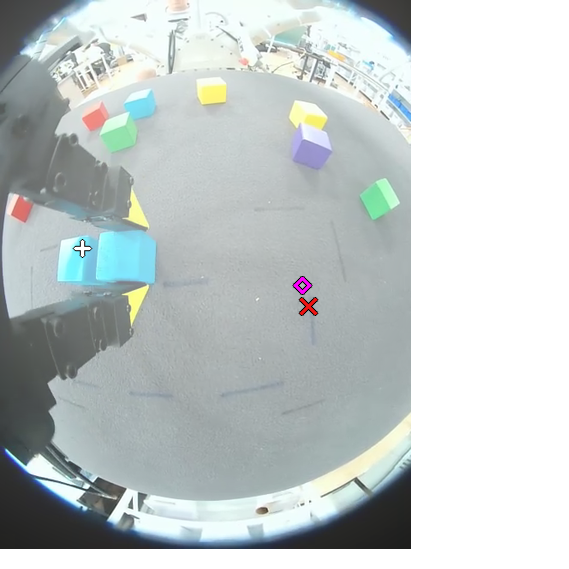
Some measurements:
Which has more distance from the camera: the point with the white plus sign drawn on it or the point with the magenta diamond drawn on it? the point with the magenta diamond drawn on it
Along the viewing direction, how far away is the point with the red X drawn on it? around 11.4 centimetres
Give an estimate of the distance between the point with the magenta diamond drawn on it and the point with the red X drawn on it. around 1.6 centimetres
